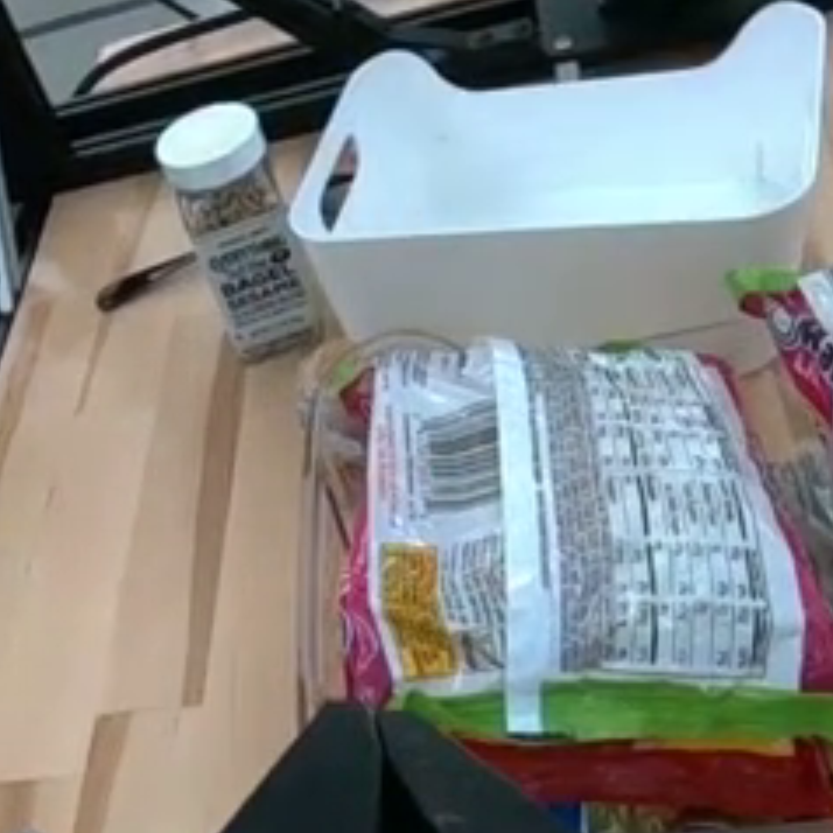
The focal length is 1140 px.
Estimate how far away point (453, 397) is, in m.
0.300
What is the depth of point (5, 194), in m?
0.645
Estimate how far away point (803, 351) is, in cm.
28.4
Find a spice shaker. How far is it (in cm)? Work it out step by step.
Location: (211, 152)
Endpoints: (198, 110), (280, 352)
Size in the image = √((280 - 198)² + (352 - 110)²) = 256 px
Real size ≈ 11.1 cm
Distance = focal length × real size / size in the image = 1140 × 11.1 / 256 = 49.4 cm
